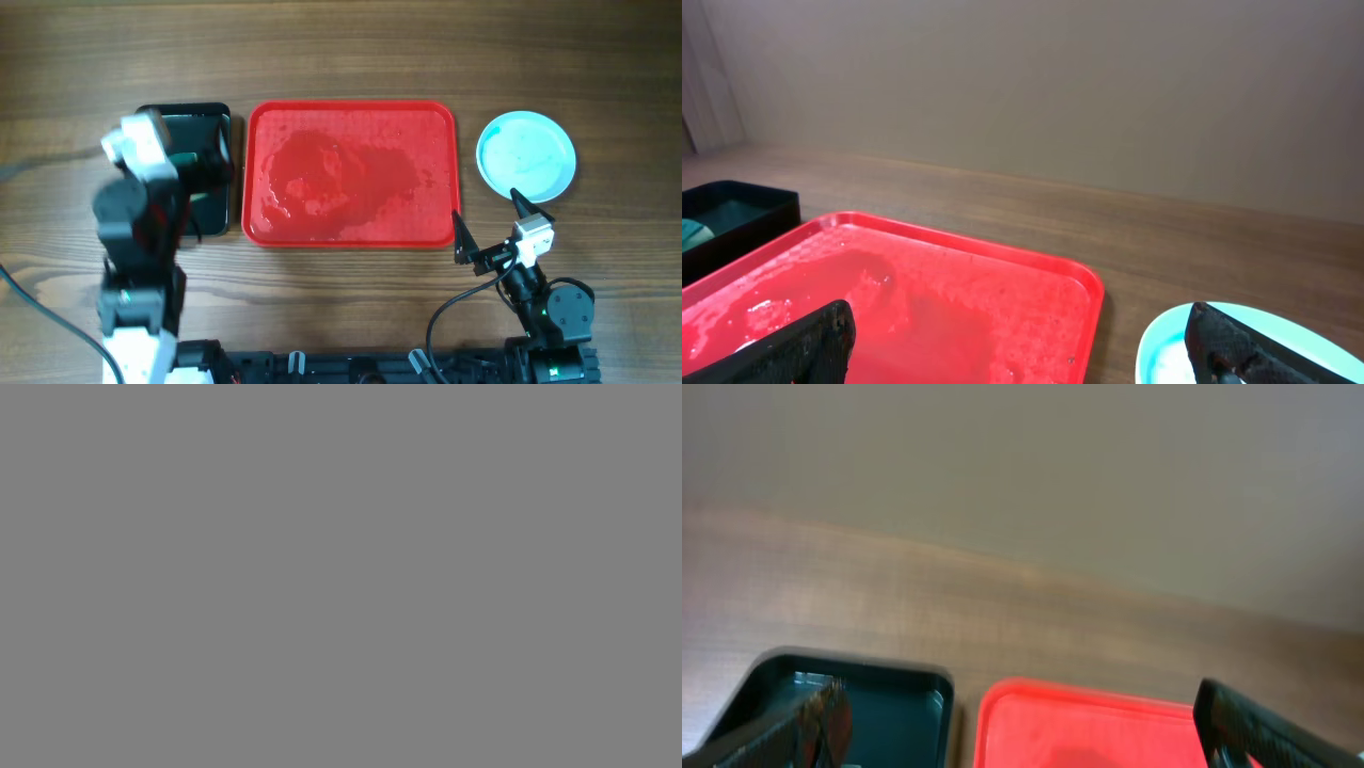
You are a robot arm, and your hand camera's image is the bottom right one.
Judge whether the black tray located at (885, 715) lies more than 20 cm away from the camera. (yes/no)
Yes

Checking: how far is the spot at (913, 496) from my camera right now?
Roughly 52 cm

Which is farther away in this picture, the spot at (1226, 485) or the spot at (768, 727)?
The spot at (1226, 485)

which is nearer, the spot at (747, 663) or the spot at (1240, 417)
The spot at (747, 663)

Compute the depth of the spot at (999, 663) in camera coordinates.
Roughly 44 cm

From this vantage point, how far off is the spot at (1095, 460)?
Roughly 50 cm

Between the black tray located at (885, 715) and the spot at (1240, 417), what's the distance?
Roughly 58 cm

